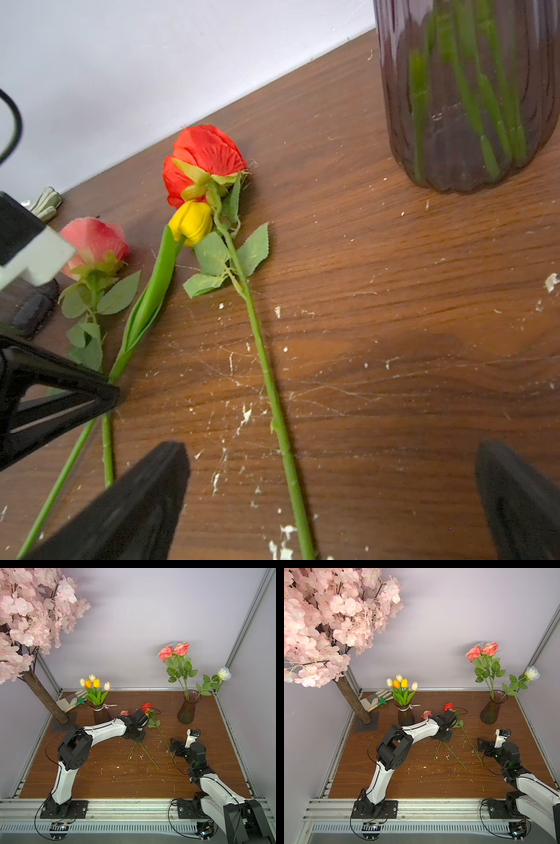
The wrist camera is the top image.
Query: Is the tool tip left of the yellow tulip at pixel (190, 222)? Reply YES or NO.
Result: NO
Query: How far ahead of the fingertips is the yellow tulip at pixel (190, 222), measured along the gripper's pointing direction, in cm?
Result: 23.2 centimetres in the pointing direction.
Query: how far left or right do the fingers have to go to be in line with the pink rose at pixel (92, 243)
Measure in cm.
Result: That's 24.0 centimetres to the left.
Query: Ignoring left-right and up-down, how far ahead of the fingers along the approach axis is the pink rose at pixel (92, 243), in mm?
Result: About 254 millimetres, forward only.
